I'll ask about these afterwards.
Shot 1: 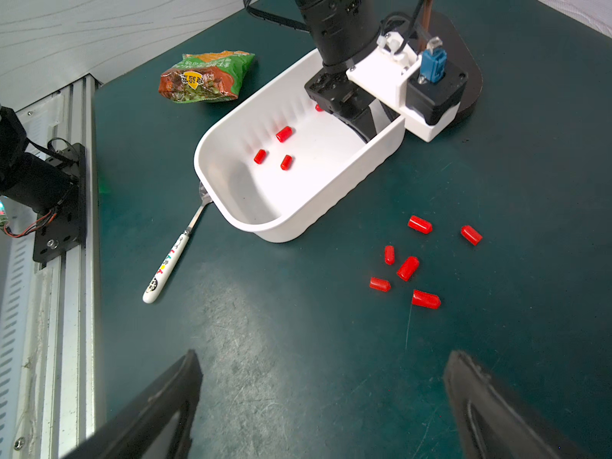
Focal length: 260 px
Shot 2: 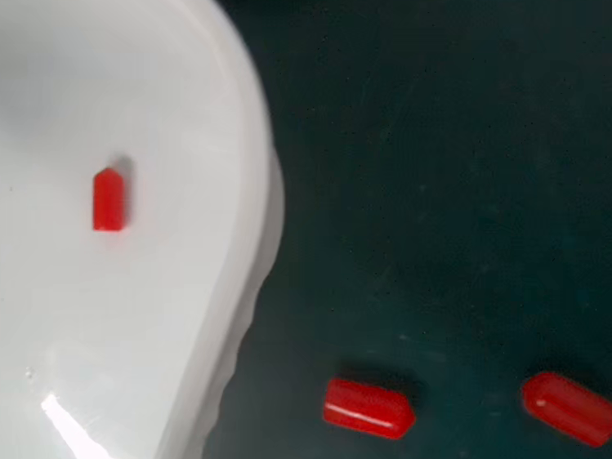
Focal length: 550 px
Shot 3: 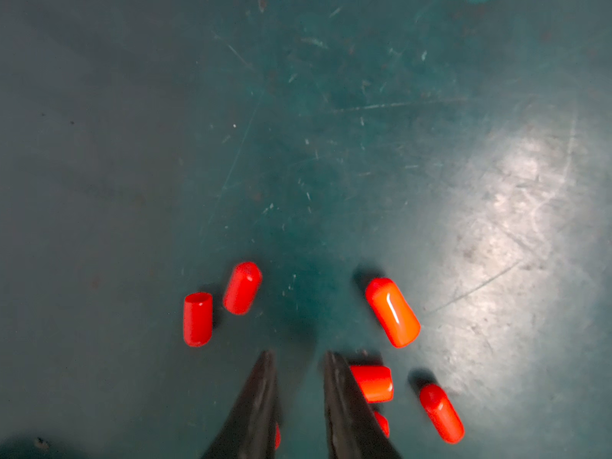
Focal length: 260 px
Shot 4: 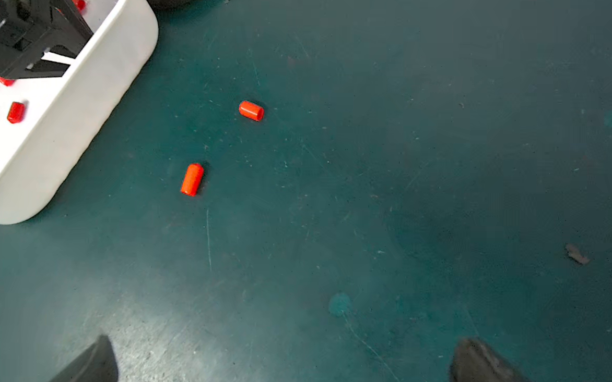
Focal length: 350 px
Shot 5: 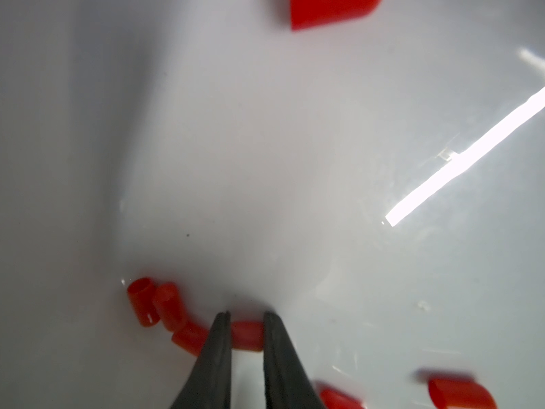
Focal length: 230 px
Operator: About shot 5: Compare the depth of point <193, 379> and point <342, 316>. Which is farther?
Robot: Point <342, 316>.
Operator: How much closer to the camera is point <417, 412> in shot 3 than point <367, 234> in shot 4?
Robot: 15.4 centimetres.
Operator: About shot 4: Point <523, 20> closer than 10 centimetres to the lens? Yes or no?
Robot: No.
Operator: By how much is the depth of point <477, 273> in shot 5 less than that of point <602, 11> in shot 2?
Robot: 9.6 centimetres.
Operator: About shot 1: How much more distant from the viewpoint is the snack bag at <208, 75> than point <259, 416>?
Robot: 13.8 centimetres.
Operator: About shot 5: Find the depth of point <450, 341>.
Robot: 8.9 centimetres.
